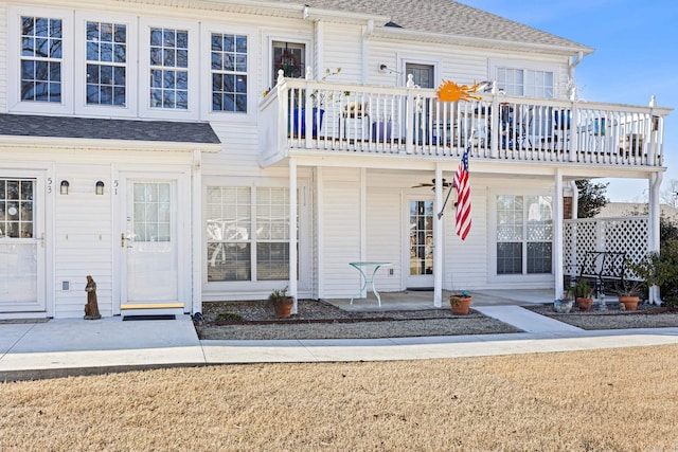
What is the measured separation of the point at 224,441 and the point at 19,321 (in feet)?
20.7

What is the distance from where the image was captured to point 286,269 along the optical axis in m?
12.4

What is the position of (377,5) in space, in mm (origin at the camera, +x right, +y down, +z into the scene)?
(842, -4800, 13820)

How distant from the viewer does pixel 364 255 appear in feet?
41.4

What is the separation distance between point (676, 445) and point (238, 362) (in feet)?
13.7

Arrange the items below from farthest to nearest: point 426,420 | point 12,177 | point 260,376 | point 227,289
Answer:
point 227,289, point 12,177, point 260,376, point 426,420

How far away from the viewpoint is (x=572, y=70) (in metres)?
14.4

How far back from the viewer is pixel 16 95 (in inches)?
433

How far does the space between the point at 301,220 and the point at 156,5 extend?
4777 mm

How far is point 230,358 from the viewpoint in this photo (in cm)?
704

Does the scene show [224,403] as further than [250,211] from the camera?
No

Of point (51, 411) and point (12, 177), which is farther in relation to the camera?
point (12, 177)

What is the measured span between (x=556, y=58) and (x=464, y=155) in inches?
211

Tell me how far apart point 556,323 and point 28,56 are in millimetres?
9977

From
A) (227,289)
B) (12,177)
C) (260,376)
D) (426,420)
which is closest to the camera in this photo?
(426,420)

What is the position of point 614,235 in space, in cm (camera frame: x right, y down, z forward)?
(592, 20, 1361)

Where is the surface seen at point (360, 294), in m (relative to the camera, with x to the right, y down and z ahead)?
(0.42, 1.34, 12.31)

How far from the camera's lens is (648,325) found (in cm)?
996

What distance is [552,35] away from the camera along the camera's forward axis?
1456 cm

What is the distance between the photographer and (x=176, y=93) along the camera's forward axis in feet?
38.8

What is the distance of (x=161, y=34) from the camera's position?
11.7 meters

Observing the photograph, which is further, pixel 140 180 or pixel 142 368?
pixel 140 180

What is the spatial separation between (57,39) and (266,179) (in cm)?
441
